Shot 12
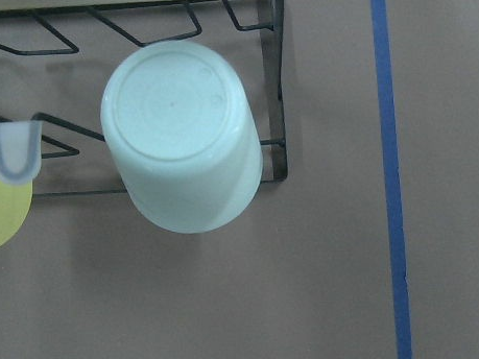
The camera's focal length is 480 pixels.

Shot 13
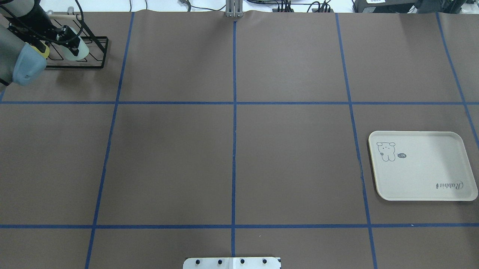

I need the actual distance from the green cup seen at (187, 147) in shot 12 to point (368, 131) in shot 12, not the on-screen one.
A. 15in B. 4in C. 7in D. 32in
C. 7in
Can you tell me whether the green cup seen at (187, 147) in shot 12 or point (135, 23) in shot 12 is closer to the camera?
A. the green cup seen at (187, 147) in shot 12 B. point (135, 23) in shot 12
A. the green cup seen at (187, 147) in shot 12
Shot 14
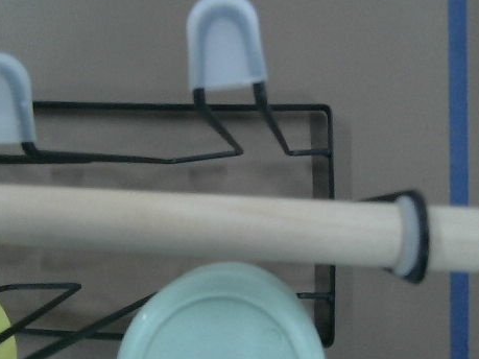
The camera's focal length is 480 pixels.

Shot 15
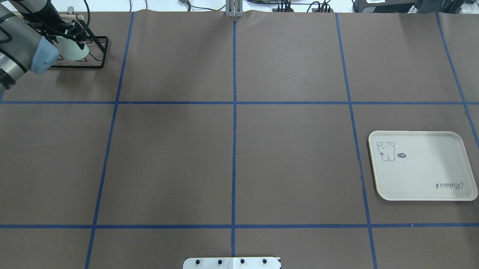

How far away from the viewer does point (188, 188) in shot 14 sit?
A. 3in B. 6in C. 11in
C. 11in
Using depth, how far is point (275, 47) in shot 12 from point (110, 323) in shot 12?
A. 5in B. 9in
B. 9in
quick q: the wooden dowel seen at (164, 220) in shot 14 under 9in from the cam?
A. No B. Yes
B. Yes
